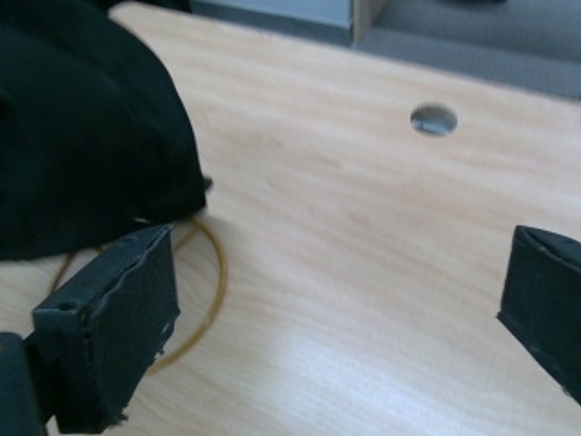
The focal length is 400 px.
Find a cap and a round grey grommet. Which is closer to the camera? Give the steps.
Cap: pixel (37, 117), depth ≈ 13.5 cm
Round grey grommet: pixel (434, 118), depth ≈ 44.1 cm
Comparison: 13.5 < 44.1
Closer to the camera: cap
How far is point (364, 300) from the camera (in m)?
0.324
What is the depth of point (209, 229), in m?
0.376
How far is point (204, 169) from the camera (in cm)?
42.5
